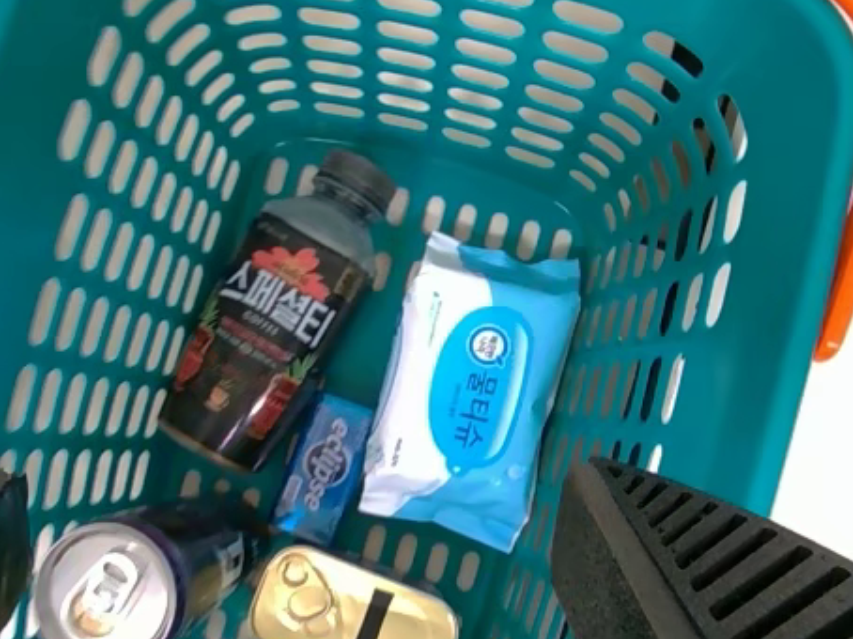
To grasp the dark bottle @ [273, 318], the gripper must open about 0.060 metres.
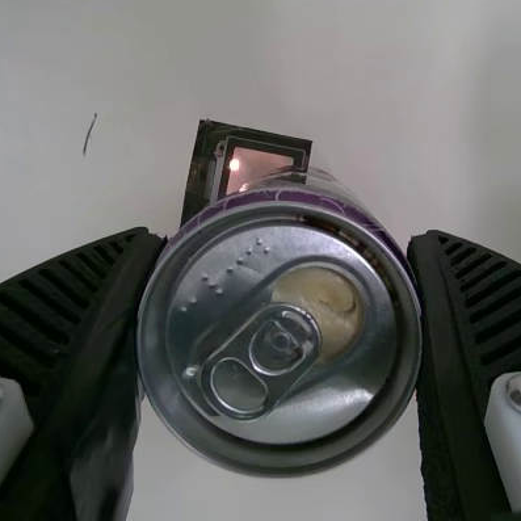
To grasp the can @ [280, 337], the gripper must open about 0.058 metres.
